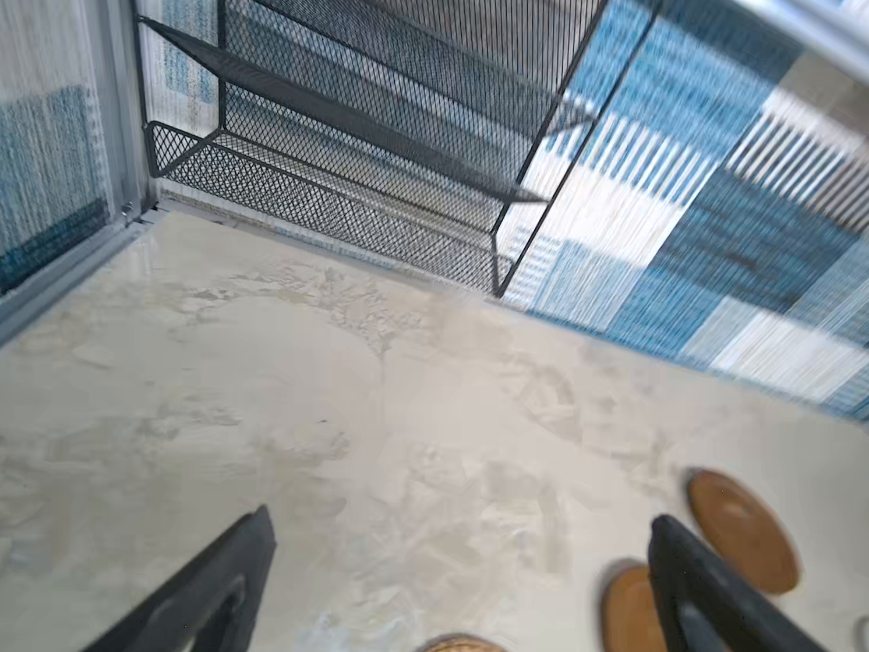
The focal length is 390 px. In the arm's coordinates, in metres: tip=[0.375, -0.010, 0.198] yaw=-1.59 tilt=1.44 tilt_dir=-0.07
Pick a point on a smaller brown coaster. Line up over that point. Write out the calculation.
Smaller brown coaster: at (738, 525)
Spot straight below the gripper: below the picture
Gap right in the picture ~ 0.360 m
Gap up in the picture ~ 0.153 m
Picture right, in the arm's axes = (cos(yaw), sin(yaw)) = (cos(-1.59), sin(-1.59)) = (-0.019, -1.000)
Picture up, in the arm's axes = (-sin(yaw), cos(yaw)) = (1.000, -0.019)
Move = gap right * picture right + gap up * picture up = 0.360 * (-0.019, -1.000) + 0.153 * (1.000, -0.019) = (0.146, -0.363) m
Goal = tip + move = (0.375, -0.010) + (0.146, -0.363) = (0.521, -0.373) m
Length of the move = sqrt(0.146**2 + (-0.363)**2) = 0.391 m
Lined up already (within 0.02 m)? 0.391 >= 0.02, so no
